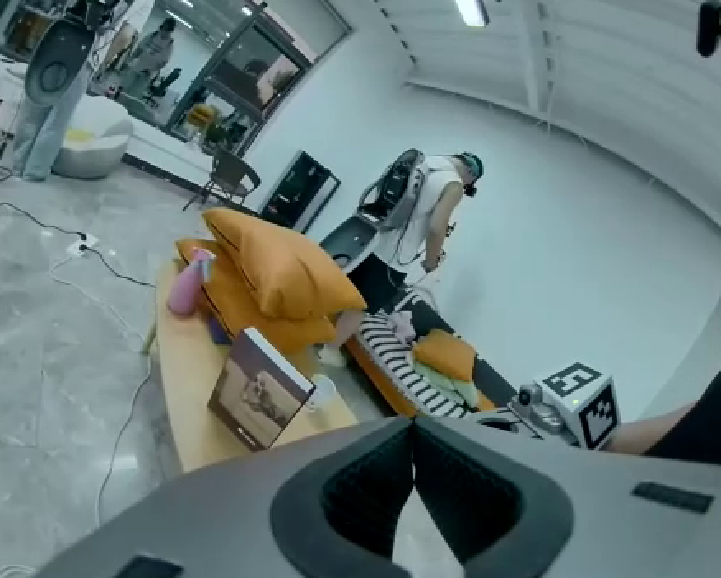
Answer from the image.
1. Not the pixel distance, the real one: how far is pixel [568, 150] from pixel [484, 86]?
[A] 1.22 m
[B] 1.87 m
[A] 1.22 m
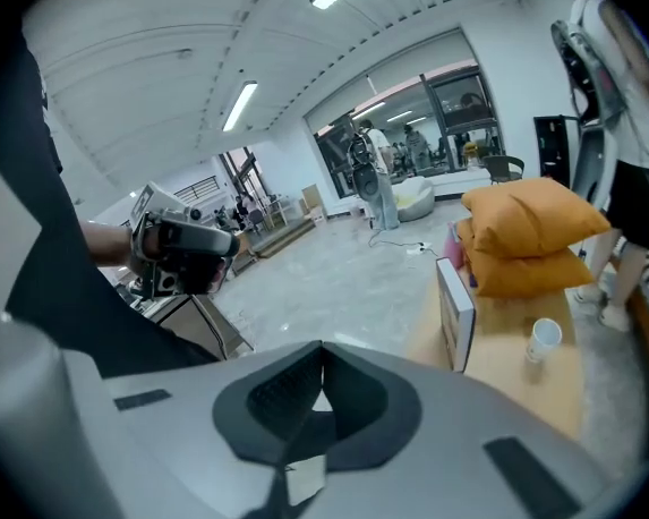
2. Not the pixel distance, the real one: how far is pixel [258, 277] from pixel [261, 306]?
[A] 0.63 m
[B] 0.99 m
[B] 0.99 m
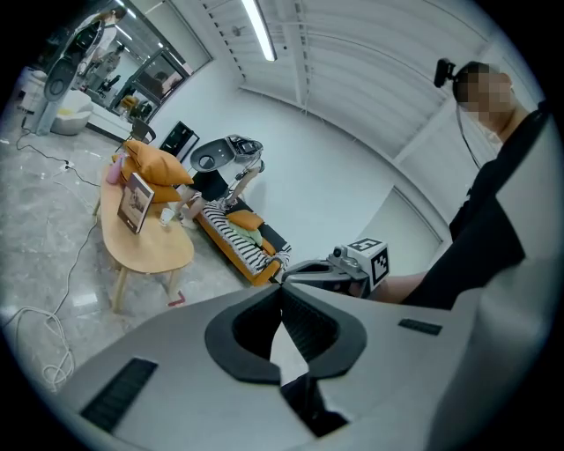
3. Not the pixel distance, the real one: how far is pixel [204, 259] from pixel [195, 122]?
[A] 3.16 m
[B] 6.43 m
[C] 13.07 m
[A] 3.16 m
